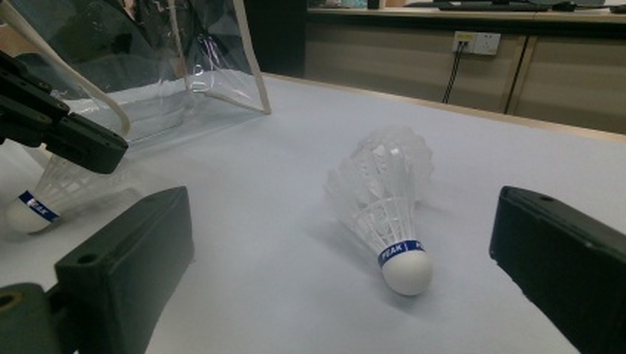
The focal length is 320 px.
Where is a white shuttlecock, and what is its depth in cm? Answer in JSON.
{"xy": [70, 186], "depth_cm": 24.4}
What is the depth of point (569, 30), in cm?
117.0
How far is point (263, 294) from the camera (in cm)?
17.4
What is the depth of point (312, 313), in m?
0.16
